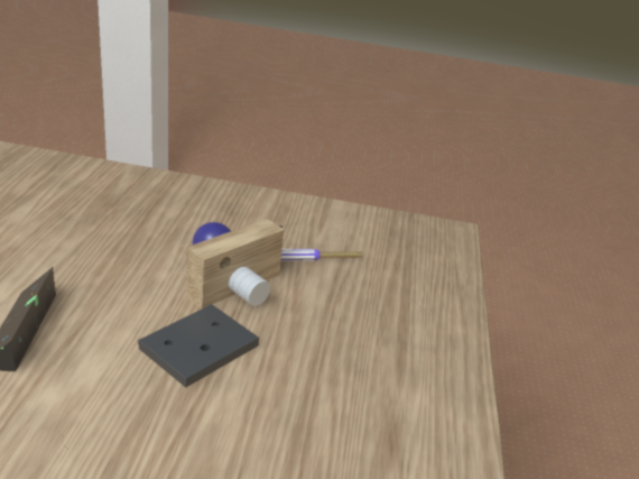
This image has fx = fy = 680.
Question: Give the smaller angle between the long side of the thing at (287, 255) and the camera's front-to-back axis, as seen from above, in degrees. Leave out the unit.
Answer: 74

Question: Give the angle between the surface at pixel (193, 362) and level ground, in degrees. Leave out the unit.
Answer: 0

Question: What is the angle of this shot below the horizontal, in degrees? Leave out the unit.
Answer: 30

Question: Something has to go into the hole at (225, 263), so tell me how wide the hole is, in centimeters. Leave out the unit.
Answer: 2

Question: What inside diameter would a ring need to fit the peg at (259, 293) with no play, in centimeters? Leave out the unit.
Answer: 4

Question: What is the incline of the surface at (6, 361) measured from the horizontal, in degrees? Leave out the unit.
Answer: 90

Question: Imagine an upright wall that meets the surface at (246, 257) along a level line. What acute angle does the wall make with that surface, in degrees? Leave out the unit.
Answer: 0

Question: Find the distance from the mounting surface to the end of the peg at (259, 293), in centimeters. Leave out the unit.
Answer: 4

